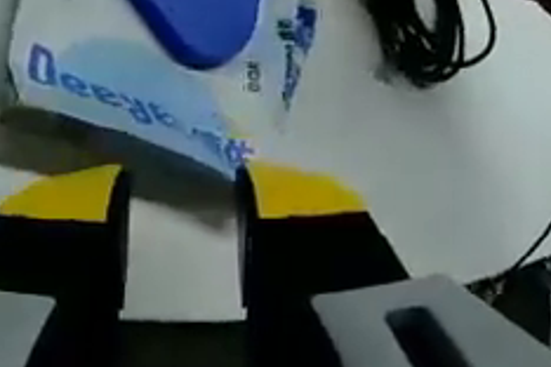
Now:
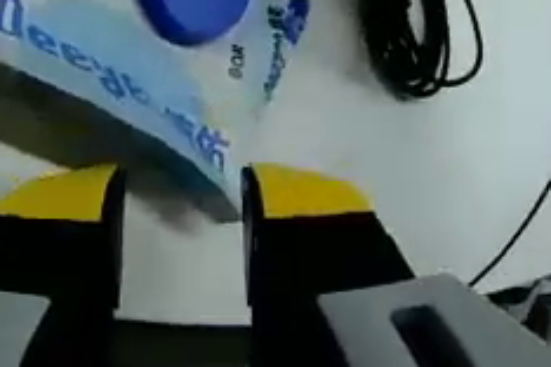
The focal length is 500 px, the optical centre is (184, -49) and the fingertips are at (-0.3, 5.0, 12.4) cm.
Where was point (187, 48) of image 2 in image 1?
[204, 71]
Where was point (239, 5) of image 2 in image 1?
[248, 24]
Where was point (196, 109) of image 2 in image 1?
[220, 124]
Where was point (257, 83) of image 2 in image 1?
[275, 93]
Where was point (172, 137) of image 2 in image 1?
[201, 153]
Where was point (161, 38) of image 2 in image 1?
[179, 66]
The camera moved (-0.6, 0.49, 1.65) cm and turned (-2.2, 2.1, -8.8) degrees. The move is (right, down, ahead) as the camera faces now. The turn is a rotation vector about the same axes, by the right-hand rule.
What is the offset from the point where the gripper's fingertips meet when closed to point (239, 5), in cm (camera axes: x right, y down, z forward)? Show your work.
In image 1: (248, 24)
Lens distortion: small
With the camera's turn undone = (248, 24) rotated by (2.2, -2.1, 8.8) degrees = (219, 12)
Shift in x = 219 - 239 = -20 px
Pixels from centre = 219 - 184 = 35 px
Depth = (focal length * move right - pixels from centre * move ahead) / shift = (500 * (-0.6) - 35 * 1.65) / (-20) = (-300 - 57.75) / (-20) = -357.75 / (-20) = 17.9 cm
Right of the camera = (x - centre x) * depth / focal length = (239 - 184) * 17.9 / 500 = 2.0 cm
Down from the camera = (y - centre y) * depth / focal length = (5 - (-49)) * 17.9 / 500 = 1.9 cm
From the fingertips = (right, down, depth) - fingertips = (2.0, 1.9, 17.9) - (-0.3, 5.0, 12.4) = (2.3, -3.1, 5.5) cm
Would the fingertips close on that exact spot? no
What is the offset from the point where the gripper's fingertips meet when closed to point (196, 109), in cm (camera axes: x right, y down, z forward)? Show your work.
In image 1: (220, 124)
Lens distortion: small
With the camera's turn undone = (220, 124) rotated by (2.2, -2.1, 8.8) degrees = (176, 105)
Shift in x = 176 - 196 = -20 px
Pixels from centre = 176 - 184 = -8 px
Depth = (focal length * move right - pixels from centre * move ahead) / shift = (500 * (-0.6) - (-8) * 1.65) / (-20) = (-300 - (-13.2)) / (-20) = -286.8 / (-20) = 14.3 cm
Right of the camera ~ 0.4 cm
Down from the camera ~ 4.7 cm
From the fingertips = (right, down, depth) - fingertips = (0.4, 4.7, 14.3) - (-0.3, 5.0, 12.4) = (0.7, -0.3, 1.9) cm
Would the fingertips close on that exact spot? no
